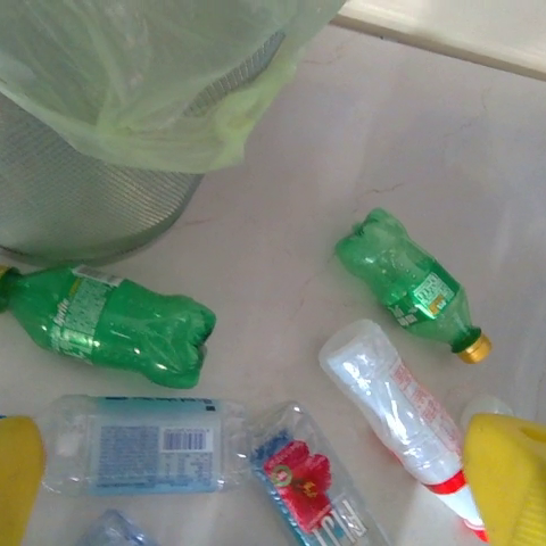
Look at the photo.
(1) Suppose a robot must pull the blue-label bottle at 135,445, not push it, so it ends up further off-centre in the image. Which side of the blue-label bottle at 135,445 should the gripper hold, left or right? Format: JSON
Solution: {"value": "left"}
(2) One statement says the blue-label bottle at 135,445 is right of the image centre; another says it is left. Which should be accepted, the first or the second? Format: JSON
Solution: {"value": "the second"}
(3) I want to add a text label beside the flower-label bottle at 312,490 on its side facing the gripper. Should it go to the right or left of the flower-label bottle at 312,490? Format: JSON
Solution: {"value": "left"}
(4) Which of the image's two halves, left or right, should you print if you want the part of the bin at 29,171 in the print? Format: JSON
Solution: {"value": "left"}
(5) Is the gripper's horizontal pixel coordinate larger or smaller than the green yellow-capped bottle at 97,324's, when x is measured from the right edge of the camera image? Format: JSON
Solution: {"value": "smaller"}
